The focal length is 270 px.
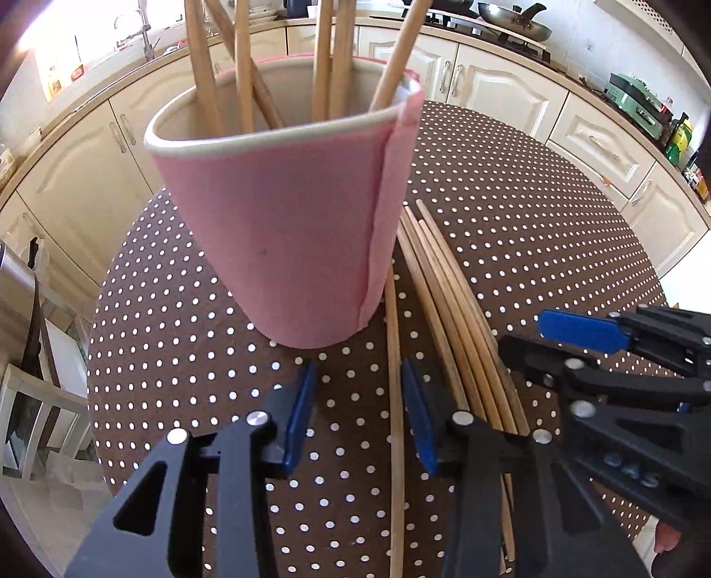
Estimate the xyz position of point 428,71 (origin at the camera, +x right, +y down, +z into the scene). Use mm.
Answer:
(253, -805, 702)

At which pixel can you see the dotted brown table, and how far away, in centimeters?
[533, 231], 17.5 centimeters

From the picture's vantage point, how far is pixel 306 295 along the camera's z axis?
0.084 metres

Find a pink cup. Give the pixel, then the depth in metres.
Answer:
(284, 213), 0.053 metres

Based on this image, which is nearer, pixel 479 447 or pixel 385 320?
pixel 479 447

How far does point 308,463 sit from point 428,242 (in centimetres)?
13.7

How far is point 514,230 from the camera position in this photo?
0.174m

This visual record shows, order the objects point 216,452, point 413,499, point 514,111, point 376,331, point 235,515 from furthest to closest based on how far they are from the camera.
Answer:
point 514,111 → point 376,331 → point 413,499 → point 216,452 → point 235,515

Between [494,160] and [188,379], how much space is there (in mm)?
300

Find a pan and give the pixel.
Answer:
(510, 19)

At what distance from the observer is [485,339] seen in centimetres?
13.0

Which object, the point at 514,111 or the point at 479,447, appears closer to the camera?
the point at 479,447

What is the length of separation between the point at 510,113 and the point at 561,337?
967 mm

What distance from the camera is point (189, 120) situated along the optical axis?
0.062 meters

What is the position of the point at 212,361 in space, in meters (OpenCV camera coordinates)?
(-0.073, 0.032, 0.121)

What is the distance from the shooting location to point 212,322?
0.430ft

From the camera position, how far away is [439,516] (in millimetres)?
90

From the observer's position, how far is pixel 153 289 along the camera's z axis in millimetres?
139

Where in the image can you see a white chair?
(37, 384)

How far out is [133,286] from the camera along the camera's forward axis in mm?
140

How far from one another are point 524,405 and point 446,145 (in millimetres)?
230
